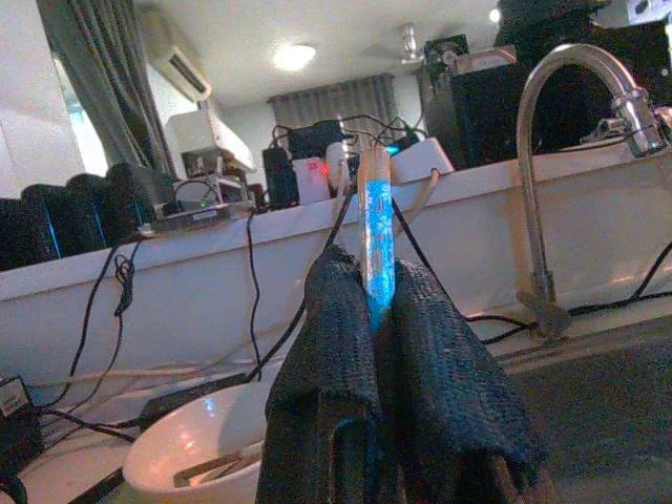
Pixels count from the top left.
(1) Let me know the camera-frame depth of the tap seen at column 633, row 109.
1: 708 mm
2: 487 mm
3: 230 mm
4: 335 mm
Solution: 4: 335 mm
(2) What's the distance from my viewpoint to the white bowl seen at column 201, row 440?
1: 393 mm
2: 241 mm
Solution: 1: 393 mm
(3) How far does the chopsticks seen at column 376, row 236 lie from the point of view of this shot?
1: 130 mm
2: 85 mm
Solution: 2: 85 mm
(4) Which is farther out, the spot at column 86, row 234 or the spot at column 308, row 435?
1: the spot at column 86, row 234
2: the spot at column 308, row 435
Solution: 1: the spot at column 86, row 234
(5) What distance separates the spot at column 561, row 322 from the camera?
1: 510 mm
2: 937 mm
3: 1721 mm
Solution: 1: 510 mm
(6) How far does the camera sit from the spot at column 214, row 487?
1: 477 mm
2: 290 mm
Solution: 2: 290 mm
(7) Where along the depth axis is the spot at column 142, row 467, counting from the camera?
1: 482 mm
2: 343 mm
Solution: 2: 343 mm
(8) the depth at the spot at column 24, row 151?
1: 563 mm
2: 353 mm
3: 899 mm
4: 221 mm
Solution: 3: 899 mm
